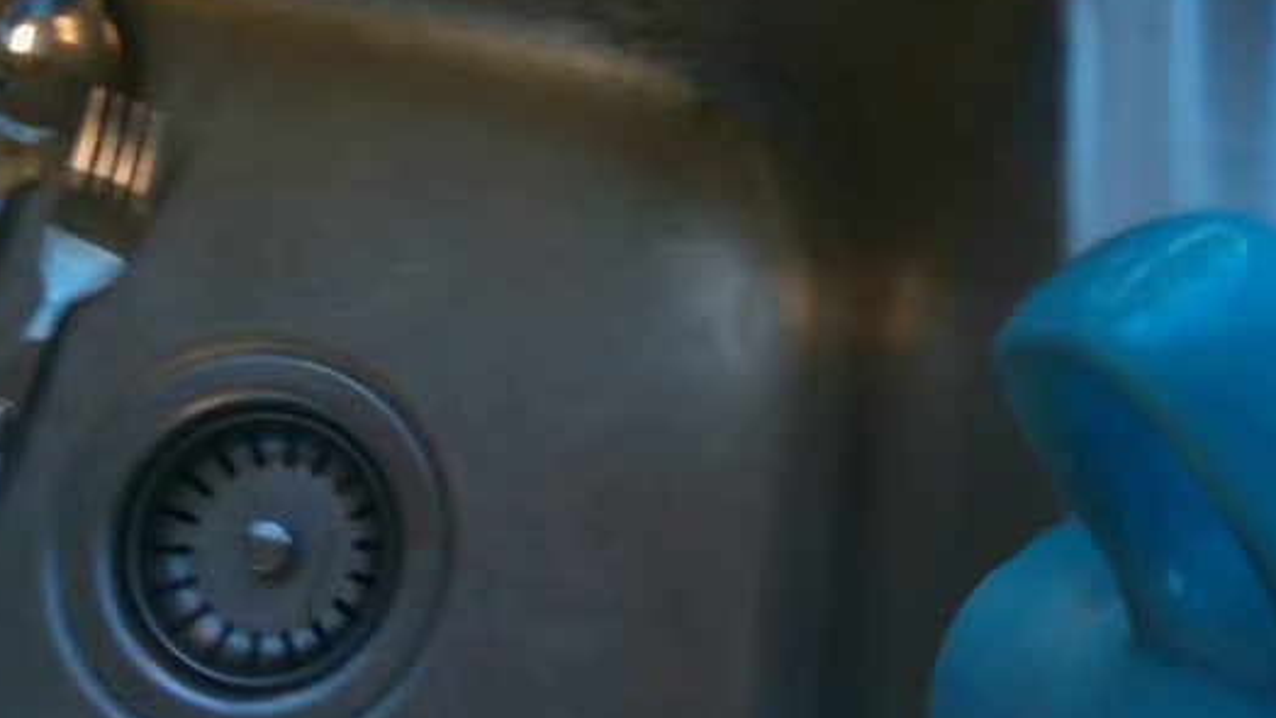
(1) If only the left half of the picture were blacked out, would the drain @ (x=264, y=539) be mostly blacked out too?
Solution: yes
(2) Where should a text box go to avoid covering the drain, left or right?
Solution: right
